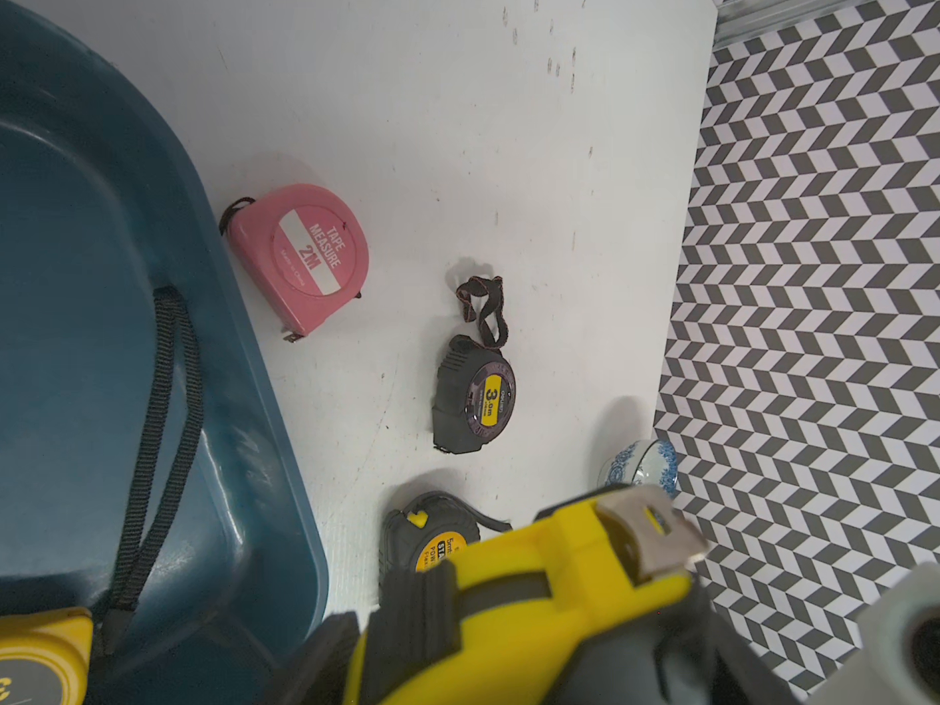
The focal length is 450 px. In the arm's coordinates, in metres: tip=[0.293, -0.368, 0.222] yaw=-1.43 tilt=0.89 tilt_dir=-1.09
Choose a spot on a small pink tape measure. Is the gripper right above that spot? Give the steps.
Small pink tape measure: at (294, 234)
Where the gripper would land: (203, 426)
Offset right in the image ≈ 0.052 m
Offset up in the image ≈ 0.083 m
Image right, in the arm's axes = (cos(yaw), sin(yaw)) = (cos(-1.43), sin(-1.43)) = (0.140, -0.990)
Image up, in the arm's axes = (-sin(yaw), cos(yaw)) = (0.990, 0.140)
Move = offset right · image right + offset up · image up = 0.052 · (0.140, -0.990) + 0.083 · (0.990, 0.140) = (0.089, -0.040) m
Goal = tip + move = (0.293, -0.368) + (0.089, -0.040) = (0.382, -0.408) m
Length of the move = √(0.089² + (-0.040)²) = 0.098 m
Lined up (within 0.02 m)? 0.098 ≥ 0.02, so no
